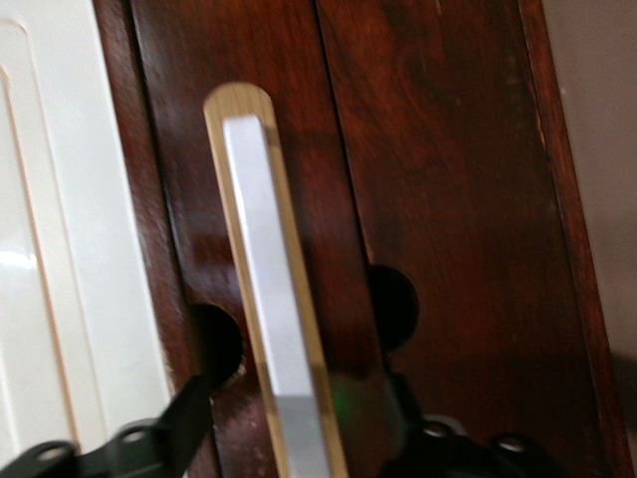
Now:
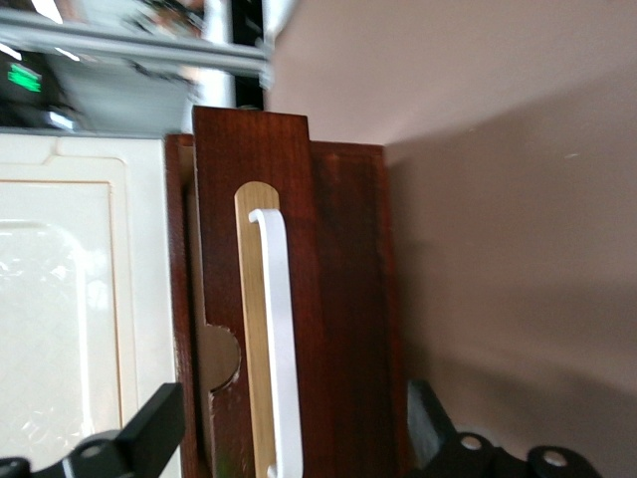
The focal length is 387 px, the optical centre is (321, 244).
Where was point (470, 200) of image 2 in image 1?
out of view
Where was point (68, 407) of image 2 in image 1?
out of view
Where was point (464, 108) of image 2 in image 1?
out of view
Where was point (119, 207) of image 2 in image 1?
[27, 112]
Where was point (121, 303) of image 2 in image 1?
[58, 288]
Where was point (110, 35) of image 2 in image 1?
out of view
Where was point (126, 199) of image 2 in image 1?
[38, 96]
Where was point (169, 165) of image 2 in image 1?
[102, 18]
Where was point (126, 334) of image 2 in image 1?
[75, 342]
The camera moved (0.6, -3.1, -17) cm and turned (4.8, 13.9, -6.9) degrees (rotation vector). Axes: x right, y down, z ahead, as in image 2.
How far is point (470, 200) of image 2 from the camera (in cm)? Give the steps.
In image 1: out of view, so can't triangulate
Estimated depth ≈ 27.6 cm
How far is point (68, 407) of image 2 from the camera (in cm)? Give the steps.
In image 1: out of view, so can't triangulate
Estimated depth ≈ 28.4 cm
